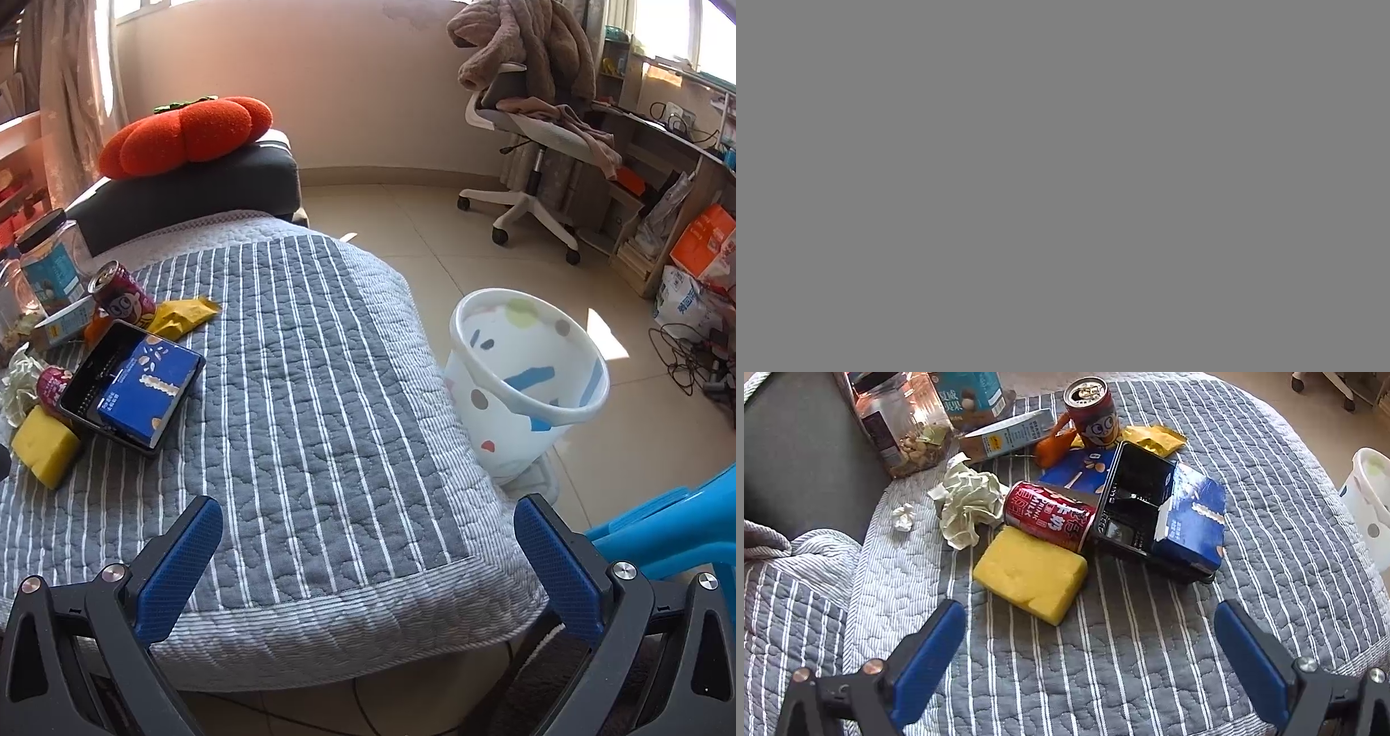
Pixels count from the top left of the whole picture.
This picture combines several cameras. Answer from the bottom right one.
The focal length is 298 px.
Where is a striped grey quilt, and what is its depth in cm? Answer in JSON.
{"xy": [1151, 650], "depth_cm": 22.9}
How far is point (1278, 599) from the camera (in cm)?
24.1
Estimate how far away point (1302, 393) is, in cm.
97.1
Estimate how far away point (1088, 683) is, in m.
0.21
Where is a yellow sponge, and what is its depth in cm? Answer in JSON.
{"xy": [1030, 574], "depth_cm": 24.3}
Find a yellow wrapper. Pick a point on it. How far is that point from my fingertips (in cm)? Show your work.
Where the fingertips would meet: at (1087, 597), depth ≈ 13.1 cm
Yellow wrapper: at (1157, 437), depth ≈ 35.5 cm
Forward = object depth − fingertip depth = 35.5 − 13.1 = 22.4 cm
Right of the fingertips ≈ 8.6 cm
Down from the fingertips ≈ -13.6 cm
Distance = √(forward² + right² + down²) = √(22.4² + 8.6² + (-13.6)²) = 27.6 cm
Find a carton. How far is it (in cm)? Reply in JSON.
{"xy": [1004, 437], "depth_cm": 33.8}
